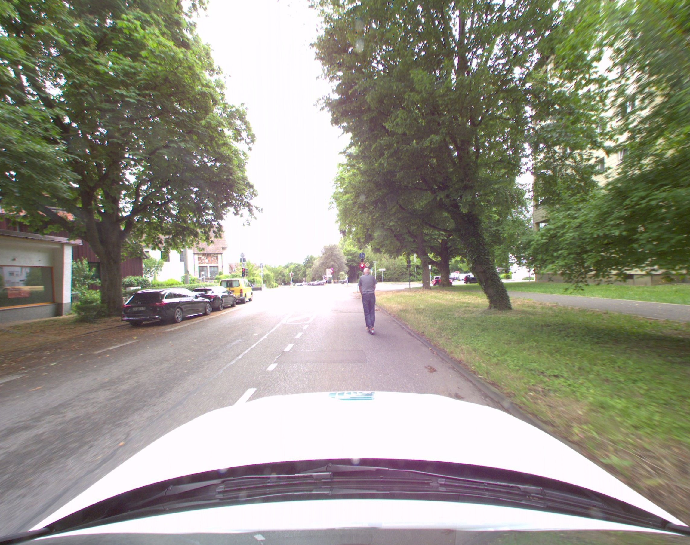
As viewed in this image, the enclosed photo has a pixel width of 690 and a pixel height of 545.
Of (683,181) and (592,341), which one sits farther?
(592,341)

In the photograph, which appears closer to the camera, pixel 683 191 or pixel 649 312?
pixel 683 191

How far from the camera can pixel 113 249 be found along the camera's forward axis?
41.5 ft

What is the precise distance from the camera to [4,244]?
13.3 meters

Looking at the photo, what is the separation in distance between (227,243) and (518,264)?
64.2m

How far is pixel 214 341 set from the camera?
24.9 ft

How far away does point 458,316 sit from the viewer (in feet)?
29.6

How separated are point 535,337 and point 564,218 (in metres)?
2.31

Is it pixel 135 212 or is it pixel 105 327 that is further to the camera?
pixel 135 212

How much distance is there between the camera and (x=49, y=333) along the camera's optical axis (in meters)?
9.77

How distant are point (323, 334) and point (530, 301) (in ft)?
30.7

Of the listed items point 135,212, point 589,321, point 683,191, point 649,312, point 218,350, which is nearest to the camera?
point 683,191

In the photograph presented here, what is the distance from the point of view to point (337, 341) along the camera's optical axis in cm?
729

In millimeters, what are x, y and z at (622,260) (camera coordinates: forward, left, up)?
(4280, -4101, 175)

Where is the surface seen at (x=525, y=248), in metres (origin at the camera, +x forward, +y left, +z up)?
(5.86, -3.64, 0.47)

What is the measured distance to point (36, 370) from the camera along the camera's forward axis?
17.8ft

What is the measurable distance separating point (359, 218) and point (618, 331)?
888 centimetres

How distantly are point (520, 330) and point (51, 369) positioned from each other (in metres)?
9.48

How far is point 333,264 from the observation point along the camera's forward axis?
6866 centimetres

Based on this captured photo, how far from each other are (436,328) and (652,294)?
11280 mm

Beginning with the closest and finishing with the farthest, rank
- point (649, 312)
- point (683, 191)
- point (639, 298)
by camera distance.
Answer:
point (683, 191) → point (649, 312) → point (639, 298)

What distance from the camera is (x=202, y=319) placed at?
42.1 feet

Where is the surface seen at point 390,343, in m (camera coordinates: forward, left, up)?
(7.10, -1.13, -1.72)
